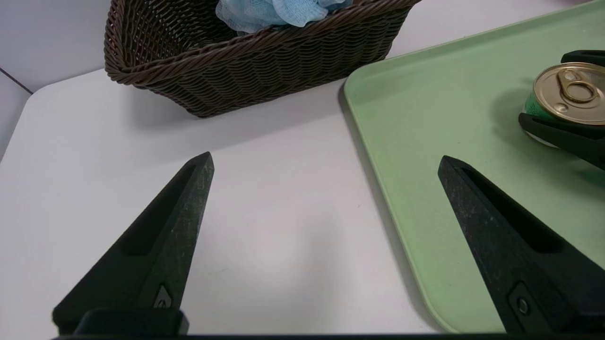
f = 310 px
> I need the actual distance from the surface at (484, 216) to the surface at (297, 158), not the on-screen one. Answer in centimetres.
Between the surface at (484, 216) and the surface at (297, 158), the distance is 21.8cm.
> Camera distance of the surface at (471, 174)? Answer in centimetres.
The surface at (471, 174) has a depth from the camera of 10.3cm.
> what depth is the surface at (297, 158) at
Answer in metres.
The distance from the camera to the surface at (297, 158) is 0.299m.
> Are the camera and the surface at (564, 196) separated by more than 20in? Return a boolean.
false
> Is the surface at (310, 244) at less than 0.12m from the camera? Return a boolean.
false
